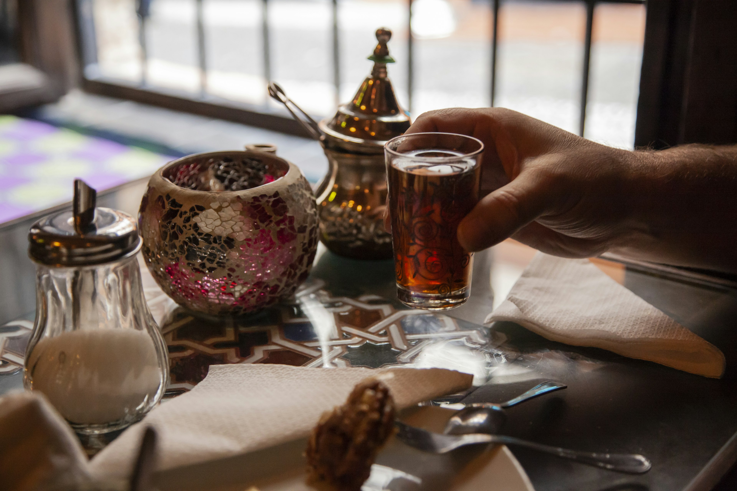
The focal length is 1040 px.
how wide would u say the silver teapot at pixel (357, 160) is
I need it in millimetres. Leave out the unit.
93

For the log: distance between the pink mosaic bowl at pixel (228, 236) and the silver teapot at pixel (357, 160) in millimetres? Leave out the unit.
142

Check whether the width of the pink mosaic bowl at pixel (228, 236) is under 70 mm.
Nope

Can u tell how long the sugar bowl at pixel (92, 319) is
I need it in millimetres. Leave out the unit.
126

